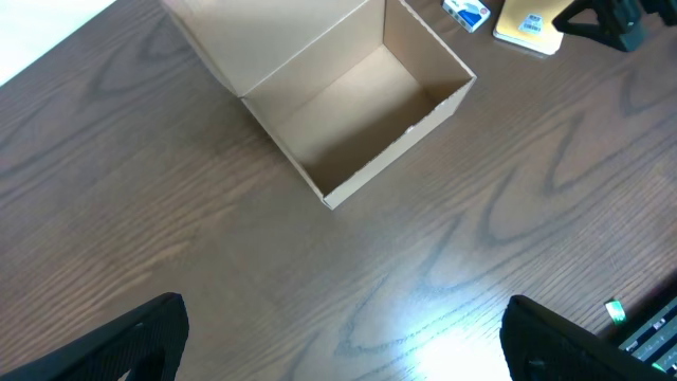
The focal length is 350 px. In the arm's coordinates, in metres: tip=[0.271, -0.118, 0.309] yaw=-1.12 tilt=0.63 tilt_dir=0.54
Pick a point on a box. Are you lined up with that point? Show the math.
Box: at (349, 79)
Where the gripper would land if lowered straight down: (357, 265)
Offset right in the picture ~ -0.009 m
Offset up in the picture ~ 0.234 m
Picture right, in the arm's axes = (cos(yaw), sin(yaw)) = (cos(-1.12), sin(-1.12)) = (0.436, -0.900)
Picture up, in the arm's axes = (-sin(yaw), cos(yaw)) = (0.900, 0.436)
Move = offset right * picture right + offset up * picture up = -0.009 * (0.436, -0.900) + 0.234 * (0.900, 0.436) = (0.207, 0.110) m
Target = tip + move = (0.271, -0.118) + (0.207, 0.110) = (0.478, -0.008) m
Length of the move = sqrt(0.207**2 + 0.110**2) = 0.234 m
Lined up (within 0.02 m)? 0.234 >= 0.02, so no
